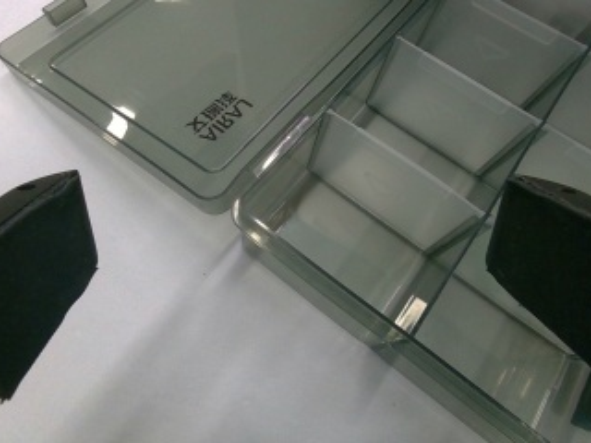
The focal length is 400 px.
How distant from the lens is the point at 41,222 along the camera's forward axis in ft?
0.223

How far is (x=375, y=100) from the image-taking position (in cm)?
18.9

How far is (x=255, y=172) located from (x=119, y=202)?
0.070 meters

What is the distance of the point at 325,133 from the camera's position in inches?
5.88

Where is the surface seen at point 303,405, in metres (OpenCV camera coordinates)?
(0.003, 0.064, 0.140)

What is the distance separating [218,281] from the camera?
15.3 centimetres

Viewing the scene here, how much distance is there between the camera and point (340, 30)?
0.200m

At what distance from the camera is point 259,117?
163mm

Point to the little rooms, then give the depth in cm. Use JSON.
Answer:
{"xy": [420, 139], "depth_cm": 19.1}

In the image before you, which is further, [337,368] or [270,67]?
[270,67]

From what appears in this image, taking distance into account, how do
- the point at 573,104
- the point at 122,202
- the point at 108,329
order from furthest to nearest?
the point at 573,104 > the point at 122,202 > the point at 108,329

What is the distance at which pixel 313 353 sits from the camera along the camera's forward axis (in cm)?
14.8

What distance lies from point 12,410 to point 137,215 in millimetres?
80

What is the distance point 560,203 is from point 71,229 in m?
0.093

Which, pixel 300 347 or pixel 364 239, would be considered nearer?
pixel 300 347

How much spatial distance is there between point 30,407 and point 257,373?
77mm

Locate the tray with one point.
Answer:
[265, 222]

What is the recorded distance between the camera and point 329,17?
20.3 cm

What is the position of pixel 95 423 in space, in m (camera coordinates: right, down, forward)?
(-0.067, 0.067, 0.128)
